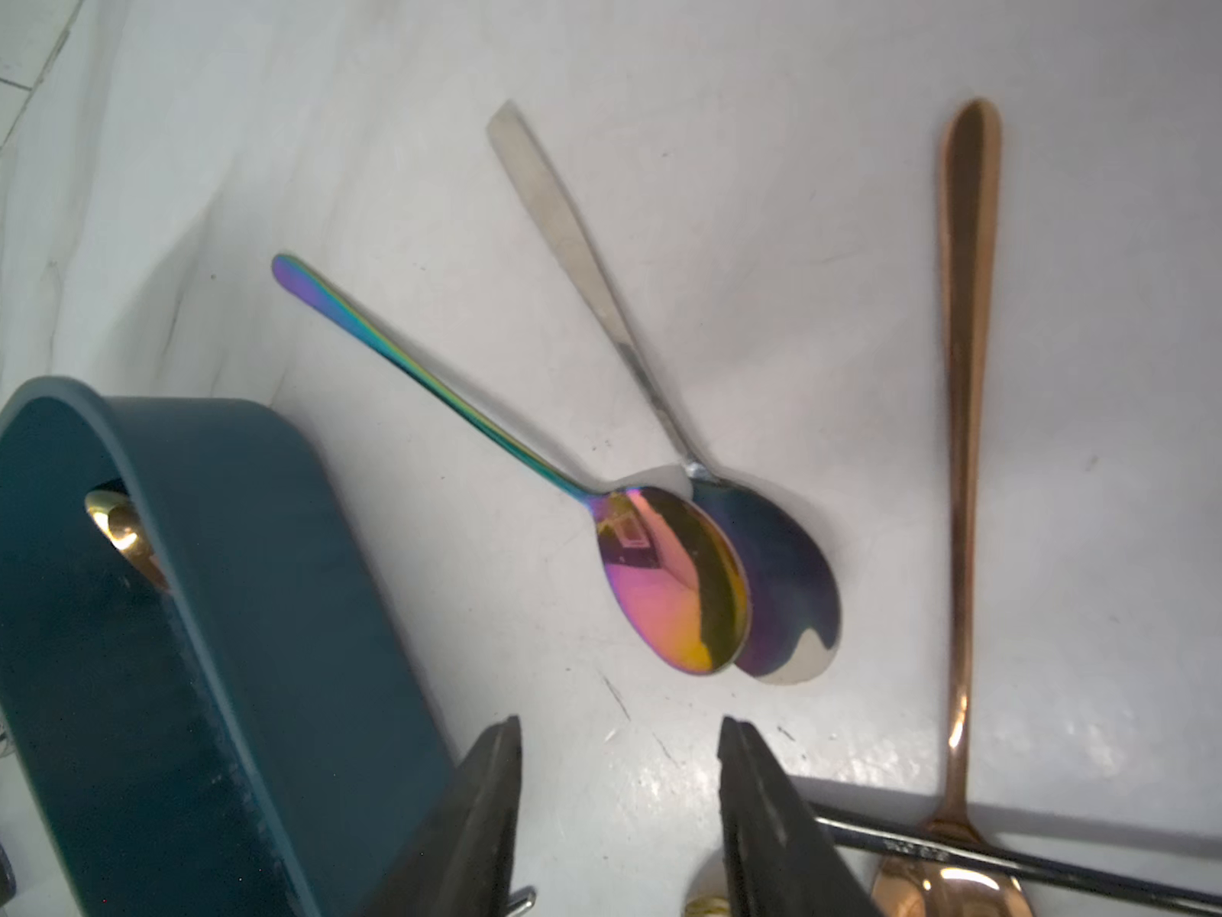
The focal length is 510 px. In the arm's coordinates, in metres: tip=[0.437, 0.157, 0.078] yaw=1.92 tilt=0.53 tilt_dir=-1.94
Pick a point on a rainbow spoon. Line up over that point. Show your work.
Rainbow spoon: pixel (667, 591)
Going straight down, the gripper lands at: (684, 652)
Error right in the picture: about -0.005 m
Error up in the picture: about 0.013 m
Picture right, in the arm's axes = (cos(yaw), sin(yaw)) = (cos(1.92), sin(1.92)) = (-0.342, 0.940)
Picture up, in the arm's axes = (-sin(yaw), cos(yaw)) = (-0.940, -0.342)
Move = error right * picture right + error up * picture up = -0.005 * (-0.342, 0.940) + 0.013 * (-0.940, -0.342) = (-0.011, -0.009) m
Target = tip + move = (0.437, 0.157) + (-0.011, -0.009) = (0.426, 0.148) m
Length of the move = sqrt((-0.011)^2 + (-0.009)^2) = 0.014 m
Lined up already (within 0.02 m)? 0.014 < 0.02, so yes
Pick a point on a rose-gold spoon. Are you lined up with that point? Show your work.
Rose-gold spoon: pixel (964, 396)
Going straight down, the gripper lands at: (684, 652)
Error right in the picture: about 0.059 m
Error up in the picture: about 0.060 m
Picture right, in the arm's axes = (cos(yaw), sin(yaw)) = (cos(1.92), sin(1.92)) = (-0.342, 0.940)
Picture up, in the arm's axes = (-sin(yaw), cos(yaw)) = (-0.940, -0.342)
Move = error right * picture right + error up * picture up = 0.059 * (-0.342, 0.940) + 0.060 * (-0.940, -0.342) = (-0.077, 0.035) m
Target = tip + move = (0.437, 0.157) + (-0.077, 0.035) = (0.360, 0.192) m
Length of the move = sqrt((-0.077)^2 + 0.035^2) = 0.085 m
Lined up (within 0.02 m)? 0.085 >= 0.02, so no
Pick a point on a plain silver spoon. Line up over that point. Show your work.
Plain silver spoon: pixel (786, 603)
Going straight down, the gripper lands at: (684, 652)
Error right in the picture: about 0.024 m
Error up in the picture: about 0.014 m
Picture right, in the arm's axes = (cos(yaw), sin(yaw)) = (cos(1.92), sin(1.92)) = (-0.342, 0.940)
Picture up, in the arm's axes = (-sin(yaw), cos(yaw)) = (-0.940, -0.342)
Move = error right * picture right + error up * picture up = 0.024 * (-0.342, 0.940) + 0.014 * (-0.940, -0.342) = (-0.021, 0.018) m
Target = tip + move = (0.437, 0.157) + (-0.021, 0.018) = (0.416, 0.175) m
Length of the move = sqrt((-0.021)^2 + 0.018^2) = 0.028 m
Lined up already (within 0.02 m)? 0.028 >= 0.02, so no
